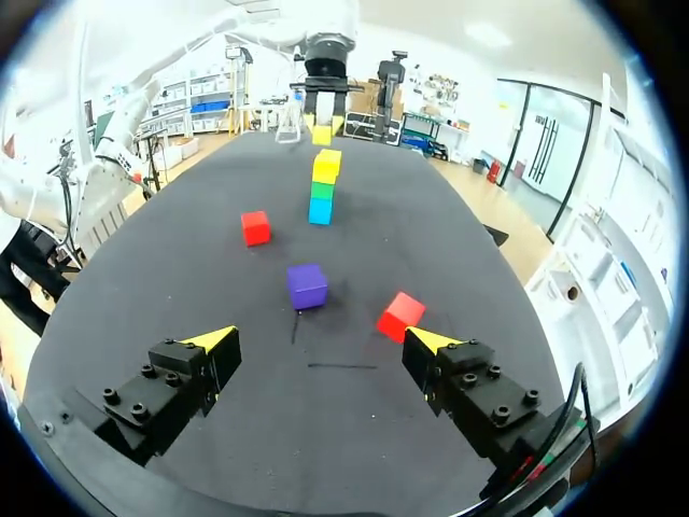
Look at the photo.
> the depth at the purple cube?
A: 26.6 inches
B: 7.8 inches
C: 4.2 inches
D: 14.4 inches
B
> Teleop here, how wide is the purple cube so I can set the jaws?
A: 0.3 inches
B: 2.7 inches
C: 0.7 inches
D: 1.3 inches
D
